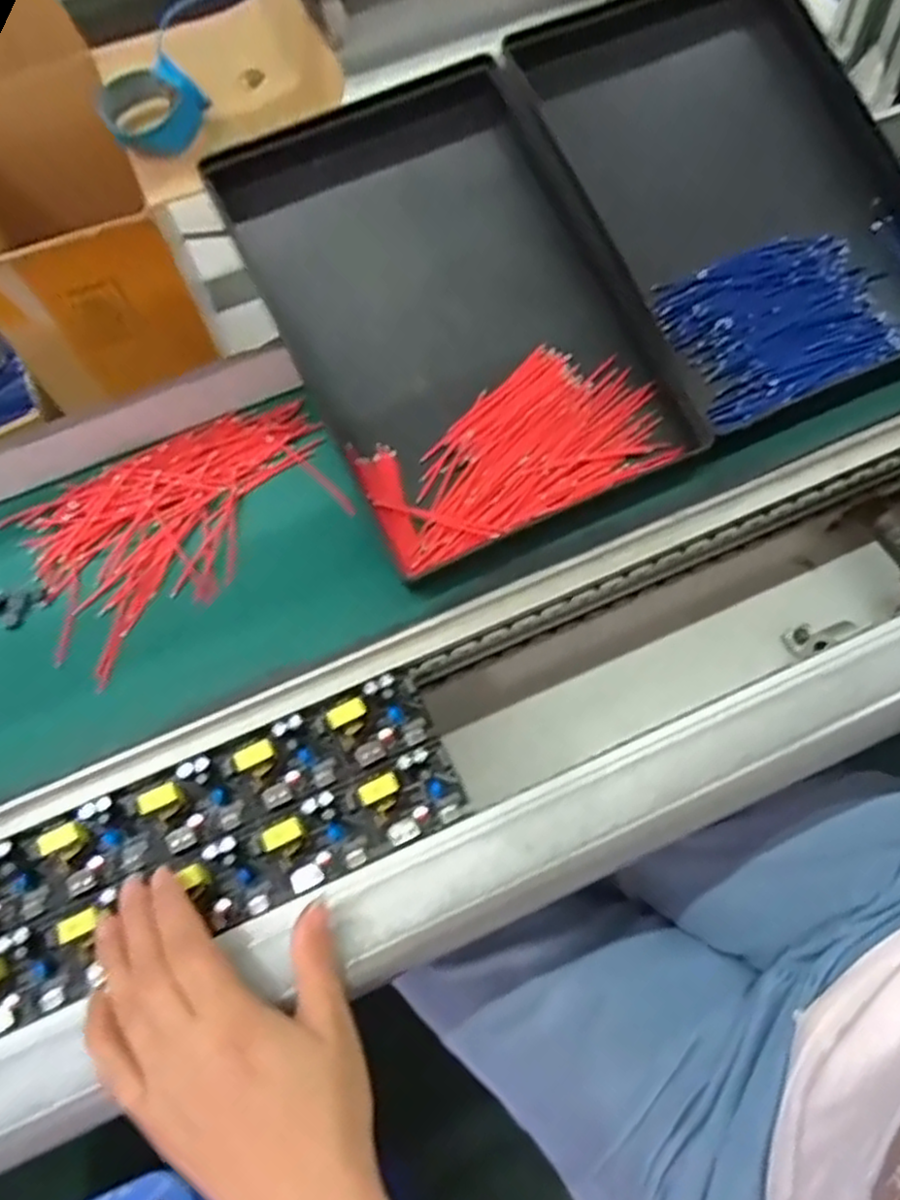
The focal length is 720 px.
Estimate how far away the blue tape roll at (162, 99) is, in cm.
45.3
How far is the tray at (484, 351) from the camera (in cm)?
42.4
